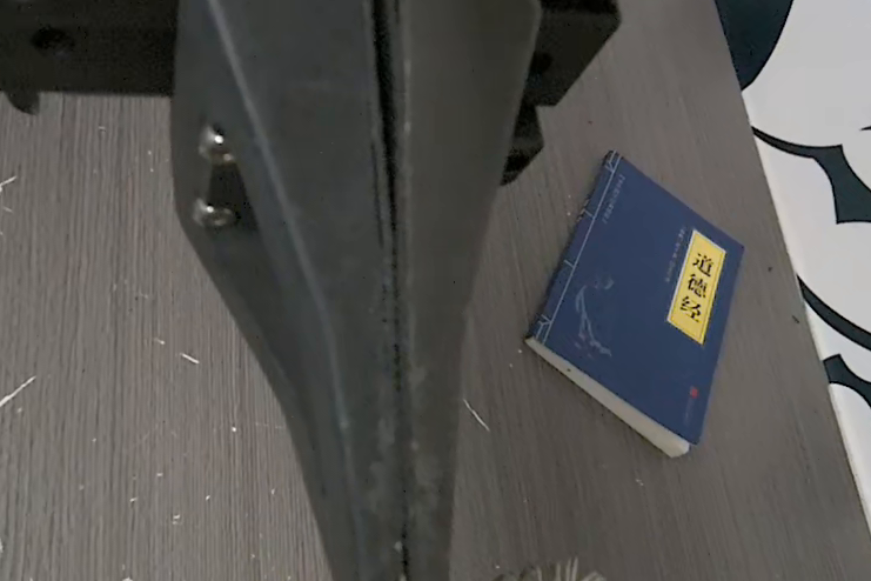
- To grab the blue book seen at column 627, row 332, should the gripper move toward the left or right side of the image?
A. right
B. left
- A
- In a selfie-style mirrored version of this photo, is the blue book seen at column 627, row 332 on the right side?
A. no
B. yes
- A
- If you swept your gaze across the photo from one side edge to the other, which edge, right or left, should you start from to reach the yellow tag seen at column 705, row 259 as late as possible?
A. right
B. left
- B
